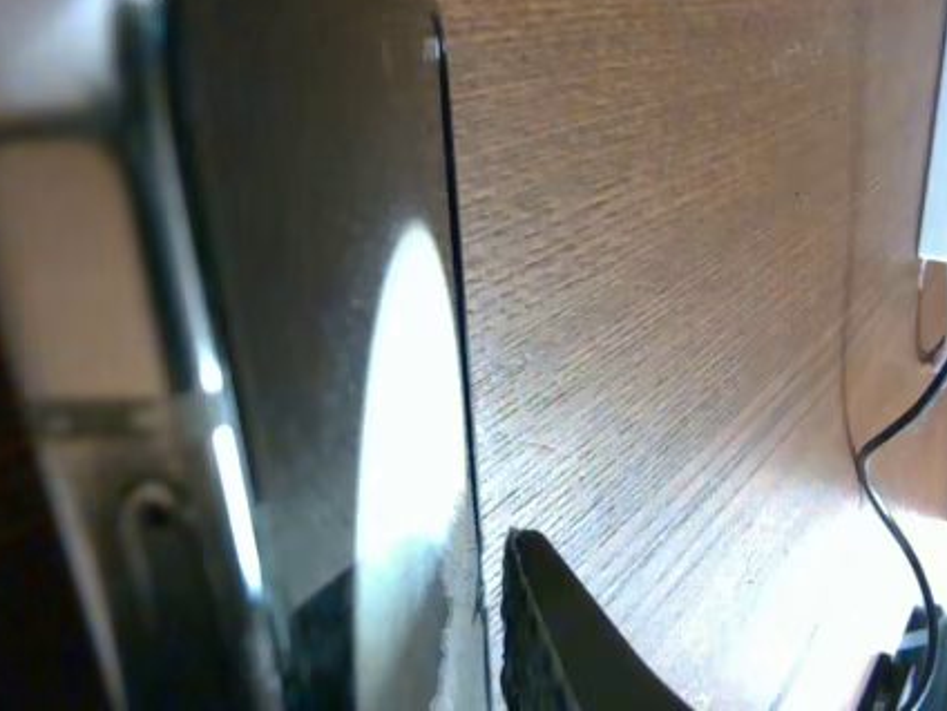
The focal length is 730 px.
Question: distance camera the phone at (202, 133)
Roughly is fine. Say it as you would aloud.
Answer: seven centimetres

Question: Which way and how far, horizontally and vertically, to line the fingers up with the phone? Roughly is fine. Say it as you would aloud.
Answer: left two centimetres; up six centimetres

